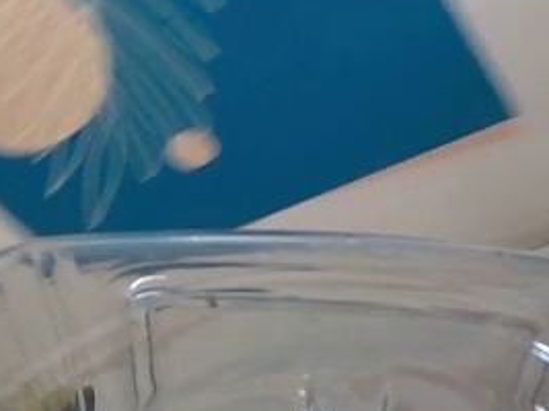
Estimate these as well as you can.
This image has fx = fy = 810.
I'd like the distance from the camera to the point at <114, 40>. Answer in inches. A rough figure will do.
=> The camera is 22 inches from the point at <114, 40>.
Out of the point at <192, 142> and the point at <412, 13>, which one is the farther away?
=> the point at <192, 142>
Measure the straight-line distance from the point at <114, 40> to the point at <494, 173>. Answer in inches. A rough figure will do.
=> Estimated: 12 inches.
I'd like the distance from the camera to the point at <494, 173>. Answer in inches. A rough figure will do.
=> The point at <494, 173> sits about 24 inches away.
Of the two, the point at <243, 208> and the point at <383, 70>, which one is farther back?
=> The point at <243, 208>, I'd say.
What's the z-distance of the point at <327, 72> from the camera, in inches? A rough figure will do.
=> The point at <327, 72> sits about 22 inches away.
